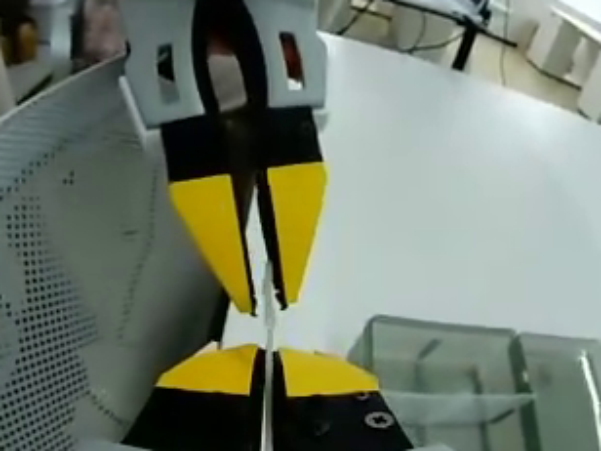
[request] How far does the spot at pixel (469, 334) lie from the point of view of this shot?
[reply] 253mm
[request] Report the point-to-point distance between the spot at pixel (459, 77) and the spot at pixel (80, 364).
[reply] 777mm
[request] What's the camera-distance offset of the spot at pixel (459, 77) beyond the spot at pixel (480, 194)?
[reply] 278mm
